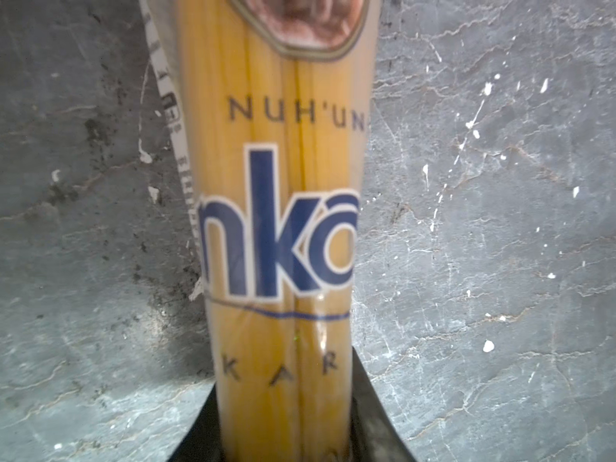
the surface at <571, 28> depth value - 5.4 in
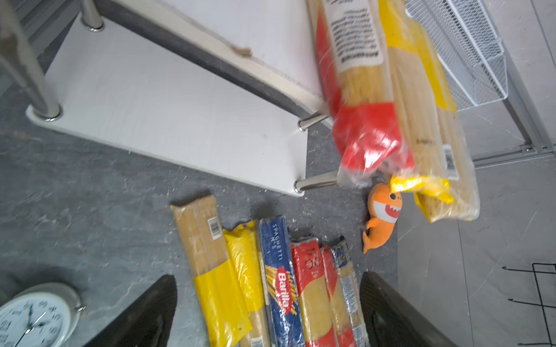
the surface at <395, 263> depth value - 32.5 in
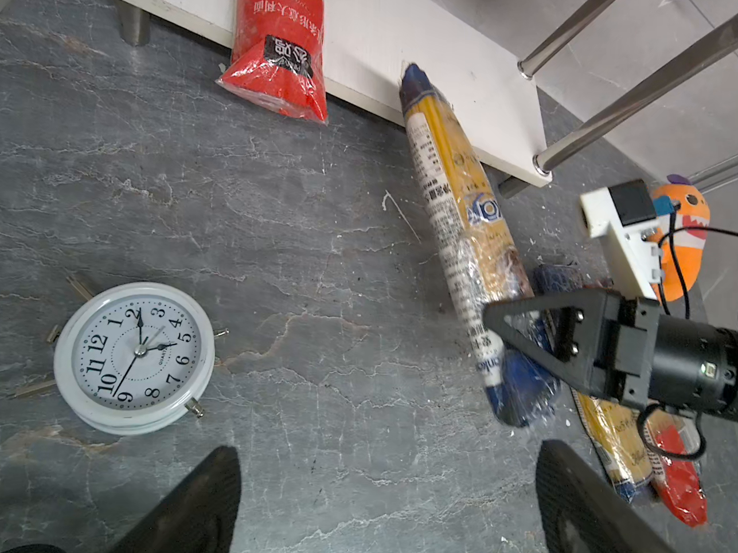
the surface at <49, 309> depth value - 10.4 in
